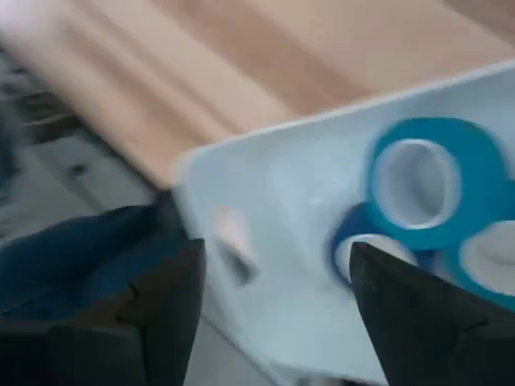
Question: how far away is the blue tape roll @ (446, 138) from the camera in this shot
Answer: 15.3 centimetres

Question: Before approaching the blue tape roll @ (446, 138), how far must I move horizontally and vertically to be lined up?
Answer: 7.8 centimetres to the right; 2.5 centimetres up

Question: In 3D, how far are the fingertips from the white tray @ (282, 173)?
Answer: 13.8 centimetres

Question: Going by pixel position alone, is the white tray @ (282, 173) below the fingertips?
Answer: no

